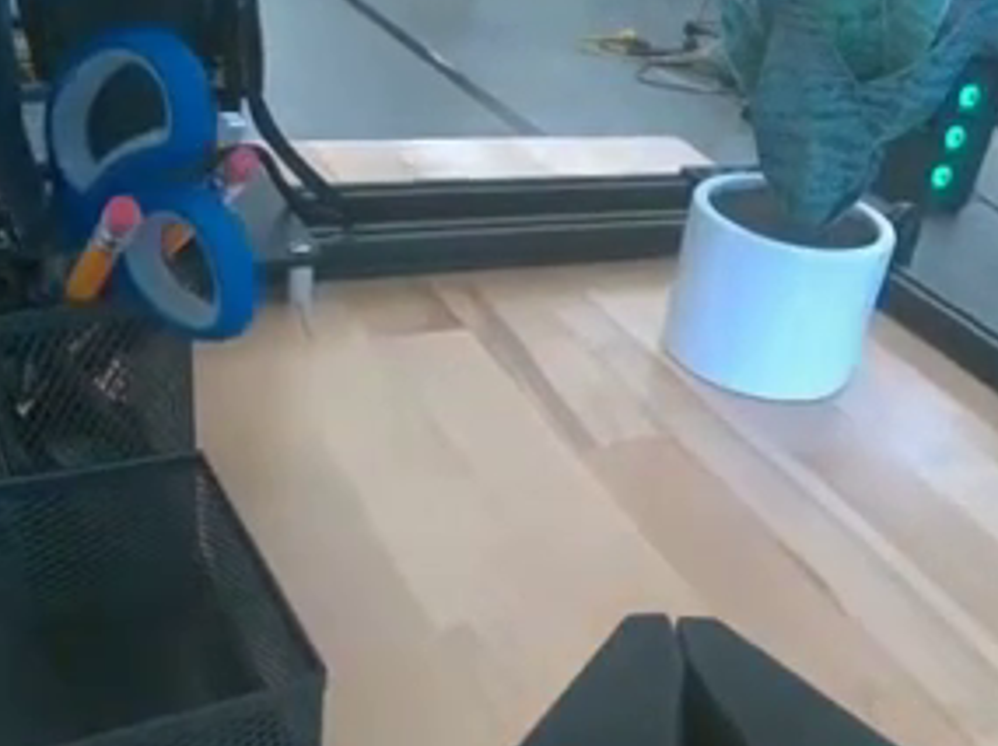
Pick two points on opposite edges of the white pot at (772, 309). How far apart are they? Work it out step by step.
Real size ~ 9.0 cm
Edges: (680, 264), (869, 318)
Size in pixels = sqrt((869 - 680)**2 + (318 - 264)**2) = 197 px
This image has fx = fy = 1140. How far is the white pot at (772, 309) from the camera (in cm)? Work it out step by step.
Depth = focal length * real size / size in pixels = 1140 * 9.0 / 197 = 52.1 cm
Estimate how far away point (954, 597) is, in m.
0.427
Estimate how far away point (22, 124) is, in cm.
27.5
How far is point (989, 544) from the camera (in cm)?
46.0
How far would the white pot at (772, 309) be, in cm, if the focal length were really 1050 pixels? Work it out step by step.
Depth = focal length * real size / size in pixels = 1050 * 9.0 / 197 = 48.0 cm
